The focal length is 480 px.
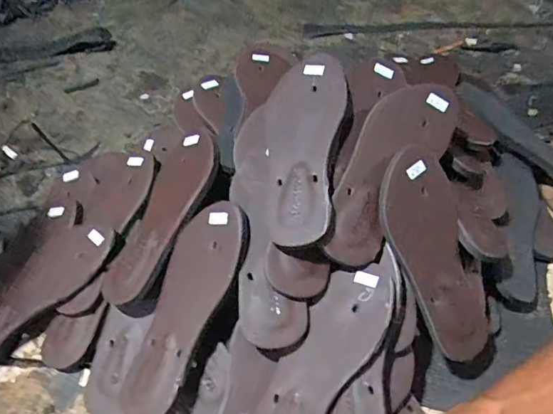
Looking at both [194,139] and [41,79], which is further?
[41,79]

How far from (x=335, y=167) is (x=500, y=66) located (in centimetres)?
65.8

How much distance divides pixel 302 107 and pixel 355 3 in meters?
0.654

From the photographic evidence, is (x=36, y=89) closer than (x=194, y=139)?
No

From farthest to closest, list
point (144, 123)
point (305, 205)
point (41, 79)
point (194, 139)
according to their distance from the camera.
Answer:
point (41, 79), point (144, 123), point (194, 139), point (305, 205)

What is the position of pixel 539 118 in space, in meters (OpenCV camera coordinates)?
(0.490, -0.165, 0.874)

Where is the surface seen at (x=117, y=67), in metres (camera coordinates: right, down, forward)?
(-0.322, -0.283, 0.985)

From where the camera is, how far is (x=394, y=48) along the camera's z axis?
1095mm

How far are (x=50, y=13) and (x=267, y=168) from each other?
855 millimetres

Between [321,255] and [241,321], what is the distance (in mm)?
111

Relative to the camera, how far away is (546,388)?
34.8 cm

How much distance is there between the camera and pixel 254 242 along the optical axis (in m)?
0.521

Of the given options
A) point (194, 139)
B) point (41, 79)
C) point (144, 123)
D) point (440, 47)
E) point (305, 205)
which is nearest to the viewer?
point (305, 205)

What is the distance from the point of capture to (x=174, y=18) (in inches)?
42.41

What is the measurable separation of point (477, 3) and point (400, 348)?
0.791m

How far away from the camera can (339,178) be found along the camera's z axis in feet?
1.774

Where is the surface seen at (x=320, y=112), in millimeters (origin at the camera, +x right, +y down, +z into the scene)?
(51, -110, 558)

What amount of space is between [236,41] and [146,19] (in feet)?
0.899

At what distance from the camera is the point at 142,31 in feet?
3.543

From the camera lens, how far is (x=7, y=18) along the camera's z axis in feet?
3.514

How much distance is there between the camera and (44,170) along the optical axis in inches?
32.55

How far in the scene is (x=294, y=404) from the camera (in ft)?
1.613
